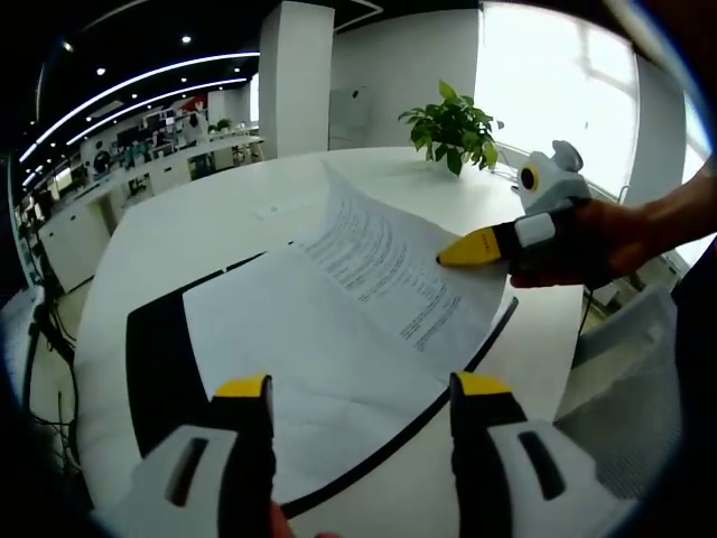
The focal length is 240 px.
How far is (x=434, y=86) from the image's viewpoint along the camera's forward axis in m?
1.940

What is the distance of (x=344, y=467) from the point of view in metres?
0.132

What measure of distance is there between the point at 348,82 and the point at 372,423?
370.2cm

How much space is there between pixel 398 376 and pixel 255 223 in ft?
1.276

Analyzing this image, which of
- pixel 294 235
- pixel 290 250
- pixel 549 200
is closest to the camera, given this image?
pixel 549 200

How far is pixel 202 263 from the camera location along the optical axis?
0.324 meters

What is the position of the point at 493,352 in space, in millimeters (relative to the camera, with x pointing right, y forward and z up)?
(149, 224, -94)

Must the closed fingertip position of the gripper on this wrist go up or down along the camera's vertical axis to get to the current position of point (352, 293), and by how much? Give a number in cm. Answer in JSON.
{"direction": "up", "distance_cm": 3.0}

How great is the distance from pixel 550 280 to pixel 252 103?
724.9cm

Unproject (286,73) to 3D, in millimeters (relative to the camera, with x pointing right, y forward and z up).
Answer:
(-840, 1866, 2193)

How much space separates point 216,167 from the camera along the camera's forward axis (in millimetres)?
3704

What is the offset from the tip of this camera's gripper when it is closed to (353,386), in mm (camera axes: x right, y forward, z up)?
(-10, 74, -44)

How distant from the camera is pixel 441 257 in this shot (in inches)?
7.12

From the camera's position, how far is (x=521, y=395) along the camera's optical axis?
0.585 feet

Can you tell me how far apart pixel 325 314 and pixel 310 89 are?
117.31 inches

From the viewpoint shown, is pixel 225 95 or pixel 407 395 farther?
pixel 225 95

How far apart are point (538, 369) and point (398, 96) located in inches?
119.23

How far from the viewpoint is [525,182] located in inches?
7.42

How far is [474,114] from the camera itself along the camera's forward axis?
0.673 meters

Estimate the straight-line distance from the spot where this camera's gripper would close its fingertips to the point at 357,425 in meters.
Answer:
0.082

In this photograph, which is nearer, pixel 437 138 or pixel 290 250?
pixel 290 250

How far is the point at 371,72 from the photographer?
231.3 centimetres

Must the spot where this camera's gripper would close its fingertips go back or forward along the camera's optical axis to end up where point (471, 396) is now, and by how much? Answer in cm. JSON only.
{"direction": "back", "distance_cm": 3.6}

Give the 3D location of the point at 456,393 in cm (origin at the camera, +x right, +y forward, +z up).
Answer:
(4.3, 8.9, -5.6)

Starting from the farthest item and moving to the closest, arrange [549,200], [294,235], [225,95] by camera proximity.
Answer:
[225,95] → [294,235] → [549,200]

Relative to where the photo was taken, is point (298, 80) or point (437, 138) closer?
point (437, 138)

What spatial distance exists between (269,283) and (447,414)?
0.256 meters
